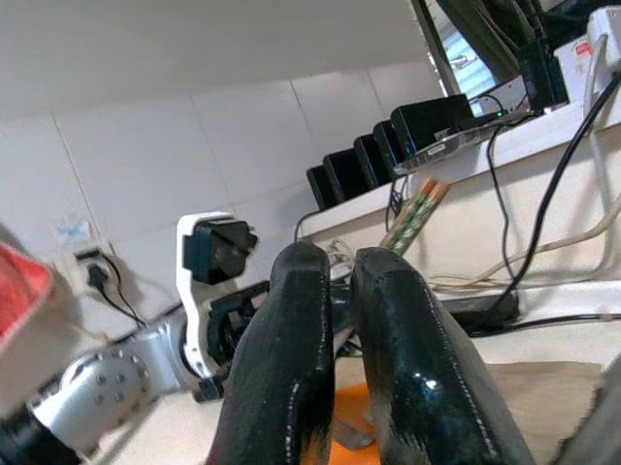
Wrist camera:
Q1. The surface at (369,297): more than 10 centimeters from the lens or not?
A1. no

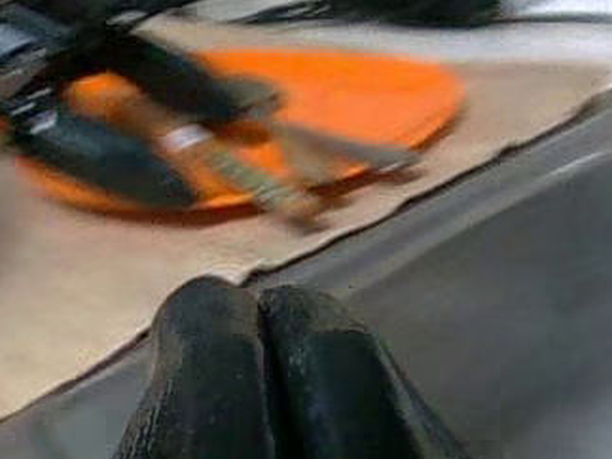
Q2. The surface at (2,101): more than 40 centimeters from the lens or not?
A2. no

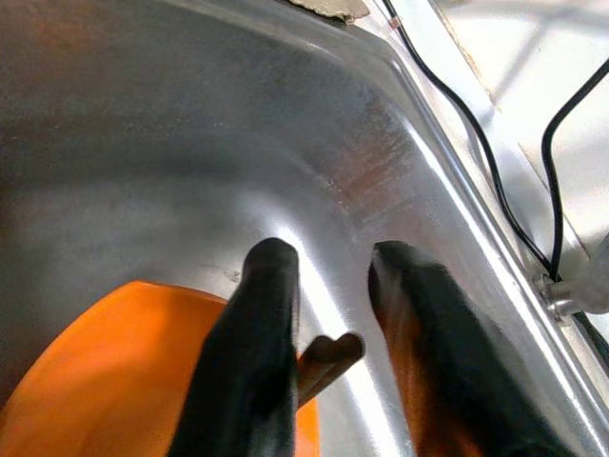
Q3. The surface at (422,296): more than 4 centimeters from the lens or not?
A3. yes

